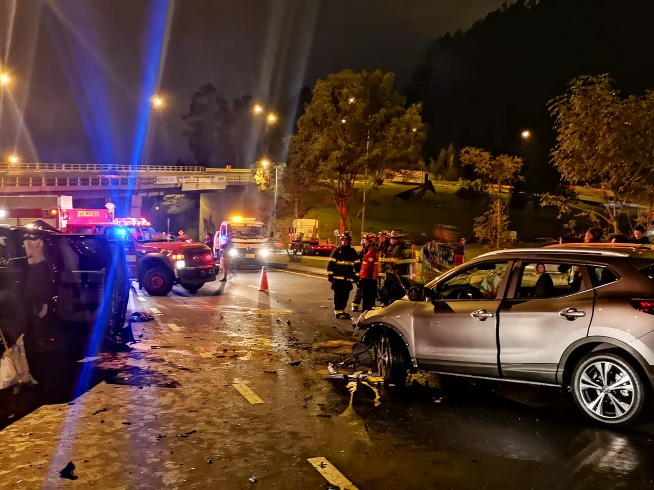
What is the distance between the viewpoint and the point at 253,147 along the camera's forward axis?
76.6 metres

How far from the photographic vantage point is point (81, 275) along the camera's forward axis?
7840mm

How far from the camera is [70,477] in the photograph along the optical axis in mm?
4086

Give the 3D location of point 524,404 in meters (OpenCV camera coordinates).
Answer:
(2.07, 1.68, 5.98)

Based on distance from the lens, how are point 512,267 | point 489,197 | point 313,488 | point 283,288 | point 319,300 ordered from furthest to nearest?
1. point 489,197
2. point 283,288
3. point 319,300
4. point 512,267
5. point 313,488

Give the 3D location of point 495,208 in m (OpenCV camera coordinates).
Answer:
(7.22, -1.58, 24.42)

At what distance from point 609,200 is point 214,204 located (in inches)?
2197

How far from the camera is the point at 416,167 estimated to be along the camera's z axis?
29.0m

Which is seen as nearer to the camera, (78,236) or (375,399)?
(375,399)

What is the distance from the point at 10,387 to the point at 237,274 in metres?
16.0

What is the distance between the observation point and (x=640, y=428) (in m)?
5.04

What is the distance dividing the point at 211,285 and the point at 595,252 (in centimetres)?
1381

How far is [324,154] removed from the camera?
91.0 feet

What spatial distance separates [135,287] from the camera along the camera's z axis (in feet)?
56.4

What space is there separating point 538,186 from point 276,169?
43094mm

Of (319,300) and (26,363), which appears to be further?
(319,300)

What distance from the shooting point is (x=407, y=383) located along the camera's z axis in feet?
22.3

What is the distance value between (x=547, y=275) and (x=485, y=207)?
5872 cm

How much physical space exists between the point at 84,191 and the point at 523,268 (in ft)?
200

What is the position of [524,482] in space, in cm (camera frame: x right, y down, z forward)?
(138, 167, 399)

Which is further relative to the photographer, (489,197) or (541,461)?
(489,197)

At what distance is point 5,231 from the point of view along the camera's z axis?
7.12 meters

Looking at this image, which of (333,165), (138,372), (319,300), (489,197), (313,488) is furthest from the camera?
(489,197)
